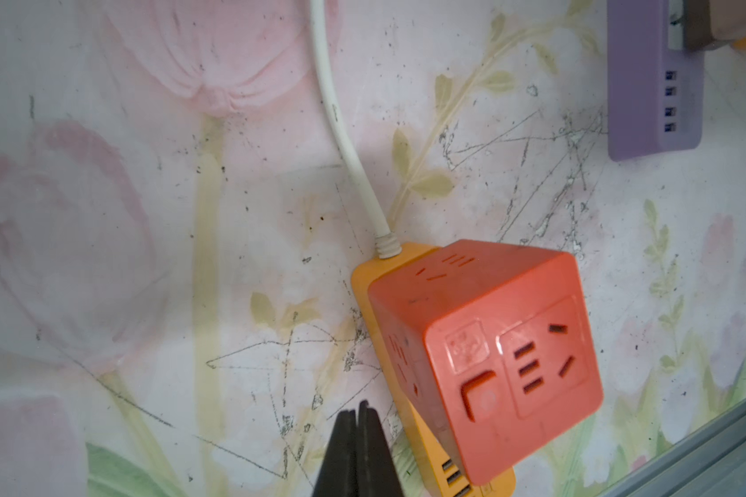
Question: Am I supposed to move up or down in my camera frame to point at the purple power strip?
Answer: up

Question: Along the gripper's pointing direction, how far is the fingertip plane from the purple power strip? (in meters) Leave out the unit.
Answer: 0.16

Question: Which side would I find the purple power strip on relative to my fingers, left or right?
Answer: right

